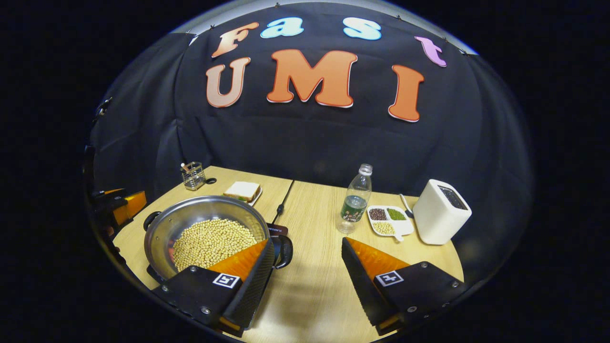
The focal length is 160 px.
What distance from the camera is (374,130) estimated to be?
1.878ft

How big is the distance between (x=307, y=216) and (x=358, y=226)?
0.17 m

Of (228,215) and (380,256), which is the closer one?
(380,256)

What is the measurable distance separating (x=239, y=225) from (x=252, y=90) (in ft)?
2.04

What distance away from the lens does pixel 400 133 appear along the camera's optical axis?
0.55 metres

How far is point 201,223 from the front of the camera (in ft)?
0.88

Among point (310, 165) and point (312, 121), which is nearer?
point (312, 121)

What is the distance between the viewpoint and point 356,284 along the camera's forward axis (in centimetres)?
8.0

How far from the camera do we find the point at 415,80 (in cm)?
40.4

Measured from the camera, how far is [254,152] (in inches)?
27.75

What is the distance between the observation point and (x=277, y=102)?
57.2 cm

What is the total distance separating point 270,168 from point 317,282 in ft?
1.99

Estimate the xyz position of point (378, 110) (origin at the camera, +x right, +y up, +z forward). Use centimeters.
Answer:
(29.7, 30.0, 52.5)

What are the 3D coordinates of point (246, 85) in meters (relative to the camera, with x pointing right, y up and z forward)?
(-0.276, 0.463, 0.546)

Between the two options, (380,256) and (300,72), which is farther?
(300,72)

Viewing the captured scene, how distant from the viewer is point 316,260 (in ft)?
1.01

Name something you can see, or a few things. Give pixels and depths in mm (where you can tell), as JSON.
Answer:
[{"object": "black cable", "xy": [281, 206]}, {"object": "pot", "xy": [200, 212], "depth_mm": 280}, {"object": "plate", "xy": [257, 196], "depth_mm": 508}, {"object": "plastic bottle", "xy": [355, 197], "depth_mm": 346}, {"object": "wooden table", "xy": [314, 200], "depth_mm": 544}, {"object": "wire holder", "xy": [193, 175]}]

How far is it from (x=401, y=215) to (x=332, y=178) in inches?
14.66
